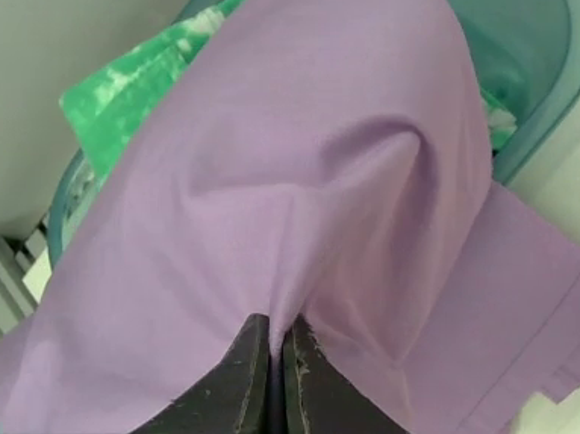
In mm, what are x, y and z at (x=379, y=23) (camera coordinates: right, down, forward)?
(31, -68, 212)

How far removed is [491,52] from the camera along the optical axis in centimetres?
39.1

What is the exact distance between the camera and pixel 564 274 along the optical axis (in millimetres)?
289

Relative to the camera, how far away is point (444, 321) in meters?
0.28

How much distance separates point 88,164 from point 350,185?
0.30m

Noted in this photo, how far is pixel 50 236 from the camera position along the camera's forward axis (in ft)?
1.41

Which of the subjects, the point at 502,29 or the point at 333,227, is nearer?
the point at 333,227

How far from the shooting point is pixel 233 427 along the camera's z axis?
7.8 cm

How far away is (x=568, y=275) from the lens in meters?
0.29

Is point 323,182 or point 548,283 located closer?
point 323,182

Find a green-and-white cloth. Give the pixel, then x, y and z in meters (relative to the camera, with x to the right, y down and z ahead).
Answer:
(146, 82), at (-0.092, -0.086, 0.383)

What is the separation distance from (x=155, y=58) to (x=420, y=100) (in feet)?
0.78

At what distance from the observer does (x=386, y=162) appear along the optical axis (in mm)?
181

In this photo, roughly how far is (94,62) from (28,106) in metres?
0.07

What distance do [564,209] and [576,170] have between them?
26 mm

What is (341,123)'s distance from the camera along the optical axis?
185mm

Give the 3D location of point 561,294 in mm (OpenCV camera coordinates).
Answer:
(134, 38, 290)

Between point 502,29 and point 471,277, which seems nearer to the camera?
point 471,277
